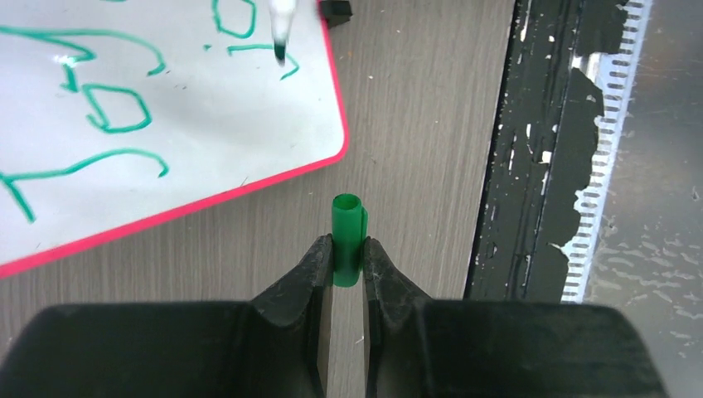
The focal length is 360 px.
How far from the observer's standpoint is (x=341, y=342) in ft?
1.29

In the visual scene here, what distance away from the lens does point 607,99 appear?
355 mm

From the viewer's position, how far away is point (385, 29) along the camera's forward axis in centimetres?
33.8

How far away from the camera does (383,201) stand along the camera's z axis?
1.205ft

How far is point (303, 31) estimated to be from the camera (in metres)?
0.29

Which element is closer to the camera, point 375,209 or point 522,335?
point 522,335

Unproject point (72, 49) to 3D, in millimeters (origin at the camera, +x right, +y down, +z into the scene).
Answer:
(-141, -77, 179)

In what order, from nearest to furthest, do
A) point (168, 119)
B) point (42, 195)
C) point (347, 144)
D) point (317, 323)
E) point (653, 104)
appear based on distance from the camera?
point (317, 323)
point (42, 195)
point (168, 119)
point (347, 144)
point (653, 104)

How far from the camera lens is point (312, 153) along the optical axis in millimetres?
301

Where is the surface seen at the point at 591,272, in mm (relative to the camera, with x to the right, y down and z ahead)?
(262, 78, 387)

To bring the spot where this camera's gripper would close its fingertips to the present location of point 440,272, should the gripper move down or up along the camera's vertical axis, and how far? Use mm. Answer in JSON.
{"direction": "down", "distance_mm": 58}

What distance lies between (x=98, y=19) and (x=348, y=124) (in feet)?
0.69

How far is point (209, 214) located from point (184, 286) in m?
0.08

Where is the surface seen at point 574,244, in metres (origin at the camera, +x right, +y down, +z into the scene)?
(0.240, 0.046, 0.380)

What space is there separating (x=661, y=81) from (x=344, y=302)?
15.45 inches

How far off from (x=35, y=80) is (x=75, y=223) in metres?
0.07

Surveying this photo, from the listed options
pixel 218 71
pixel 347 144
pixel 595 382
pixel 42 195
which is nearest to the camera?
pixel 595 382

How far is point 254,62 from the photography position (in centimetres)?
25.8

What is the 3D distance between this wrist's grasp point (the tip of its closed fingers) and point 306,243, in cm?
22.8

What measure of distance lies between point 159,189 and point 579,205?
1.277 ft

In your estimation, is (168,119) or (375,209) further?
(375,209)

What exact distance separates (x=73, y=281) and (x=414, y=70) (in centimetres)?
41.0

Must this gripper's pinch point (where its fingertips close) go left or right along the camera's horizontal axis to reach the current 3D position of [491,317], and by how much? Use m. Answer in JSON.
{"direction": "right", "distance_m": 0.016}

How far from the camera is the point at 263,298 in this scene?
0.276 feet

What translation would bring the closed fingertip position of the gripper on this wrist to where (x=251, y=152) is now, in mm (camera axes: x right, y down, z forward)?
(-69, -52, 107)

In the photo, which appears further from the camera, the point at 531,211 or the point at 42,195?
the point at 531,211

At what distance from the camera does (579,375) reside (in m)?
0.03
